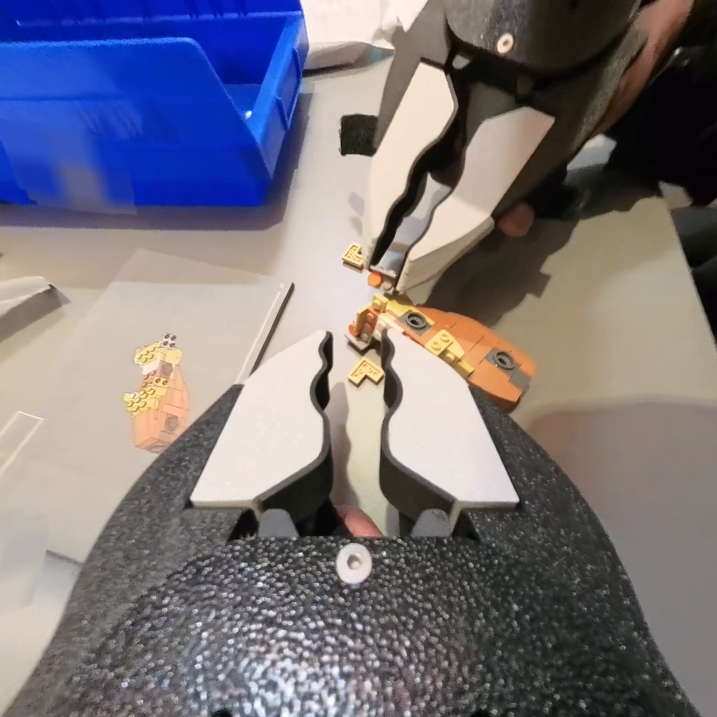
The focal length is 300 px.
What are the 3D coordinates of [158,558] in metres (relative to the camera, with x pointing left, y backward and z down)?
(0.035, -0.053, 0.035)

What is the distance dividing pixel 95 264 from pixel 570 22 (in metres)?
0.305

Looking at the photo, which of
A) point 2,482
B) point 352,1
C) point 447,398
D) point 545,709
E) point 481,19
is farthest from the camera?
point 352,1

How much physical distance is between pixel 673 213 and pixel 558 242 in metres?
0.111

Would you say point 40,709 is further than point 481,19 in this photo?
No

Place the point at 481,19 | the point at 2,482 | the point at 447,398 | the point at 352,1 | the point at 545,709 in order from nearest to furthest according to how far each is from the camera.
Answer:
1. the point at 545,709
2. the point at 447,398
3. the point at 481,19
4. the point at 2,482
5. the point at 352,1

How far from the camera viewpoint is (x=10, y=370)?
0.624 feet

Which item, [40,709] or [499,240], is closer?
[40,709]

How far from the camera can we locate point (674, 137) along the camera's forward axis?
187mm

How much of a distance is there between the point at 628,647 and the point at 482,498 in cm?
2.7

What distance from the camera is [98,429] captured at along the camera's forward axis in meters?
0.169

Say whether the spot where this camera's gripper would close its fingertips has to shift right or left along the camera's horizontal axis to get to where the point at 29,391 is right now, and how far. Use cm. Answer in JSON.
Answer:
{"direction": "left", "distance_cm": 19.8}

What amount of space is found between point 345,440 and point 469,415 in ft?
0.310

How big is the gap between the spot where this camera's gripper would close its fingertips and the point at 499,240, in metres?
0.151

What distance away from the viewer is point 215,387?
178 millimetres

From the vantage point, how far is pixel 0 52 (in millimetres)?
156

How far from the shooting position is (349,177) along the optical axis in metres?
0.257

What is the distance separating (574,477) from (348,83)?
1.347 ft

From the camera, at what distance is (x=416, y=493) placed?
67 millimetres

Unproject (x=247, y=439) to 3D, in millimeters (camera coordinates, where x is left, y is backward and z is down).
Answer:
(28, -75, 20)

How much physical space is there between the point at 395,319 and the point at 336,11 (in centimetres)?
36.9

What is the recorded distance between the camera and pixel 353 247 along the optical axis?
0.220 m

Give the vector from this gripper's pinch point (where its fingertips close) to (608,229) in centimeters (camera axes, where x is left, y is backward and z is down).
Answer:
(-18.4, -7.8, -8.4)

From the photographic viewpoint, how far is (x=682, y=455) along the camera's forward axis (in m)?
0.155

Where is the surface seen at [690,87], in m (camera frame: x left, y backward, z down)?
(-0.178, -0.161, -0.145)

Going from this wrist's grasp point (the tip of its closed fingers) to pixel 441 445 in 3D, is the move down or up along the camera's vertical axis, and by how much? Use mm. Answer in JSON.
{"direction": "down", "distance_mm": 32}

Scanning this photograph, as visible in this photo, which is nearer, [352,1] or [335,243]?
[335,243]
